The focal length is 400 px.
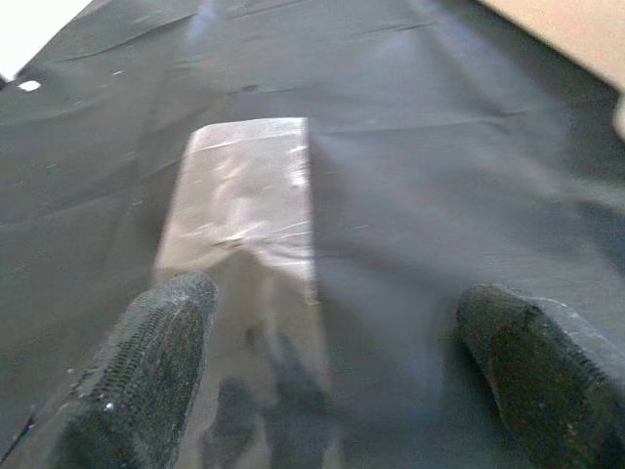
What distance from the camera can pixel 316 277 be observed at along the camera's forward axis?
130mm

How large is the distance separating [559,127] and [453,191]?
2.41 inches

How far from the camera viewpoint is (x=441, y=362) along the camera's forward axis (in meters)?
0.10

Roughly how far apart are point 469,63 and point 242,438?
0.696 ft

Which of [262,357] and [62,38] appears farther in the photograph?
[62,38]

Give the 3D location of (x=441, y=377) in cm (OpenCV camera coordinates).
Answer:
(3.1, 3.6, 10.2)

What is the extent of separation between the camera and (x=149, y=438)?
66mm

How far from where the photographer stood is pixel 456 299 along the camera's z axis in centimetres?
11.5

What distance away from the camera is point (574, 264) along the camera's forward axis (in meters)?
0.12

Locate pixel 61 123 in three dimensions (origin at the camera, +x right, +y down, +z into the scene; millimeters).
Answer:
(-178, -78, 271)

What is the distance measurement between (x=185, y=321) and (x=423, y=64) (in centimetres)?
20.4

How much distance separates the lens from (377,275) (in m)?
0.12

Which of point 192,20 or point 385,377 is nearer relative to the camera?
point 385,377

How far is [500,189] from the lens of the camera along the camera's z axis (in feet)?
0.48

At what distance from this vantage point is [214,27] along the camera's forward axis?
33.4cm

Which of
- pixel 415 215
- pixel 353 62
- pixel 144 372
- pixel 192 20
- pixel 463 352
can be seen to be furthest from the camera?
pixel 192 20

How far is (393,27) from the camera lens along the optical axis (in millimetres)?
266

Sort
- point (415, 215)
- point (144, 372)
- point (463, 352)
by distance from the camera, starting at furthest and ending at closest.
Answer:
point (415, 215) → point (463, 352) → point (144, 372)

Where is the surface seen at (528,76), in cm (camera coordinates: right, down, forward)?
(10.4, -8.0, 19.8)

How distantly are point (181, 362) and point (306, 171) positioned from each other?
0.11 meters

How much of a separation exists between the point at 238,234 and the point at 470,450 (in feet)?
0.33

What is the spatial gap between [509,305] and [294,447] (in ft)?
0.20

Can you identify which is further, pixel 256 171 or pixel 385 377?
pixel 256 171
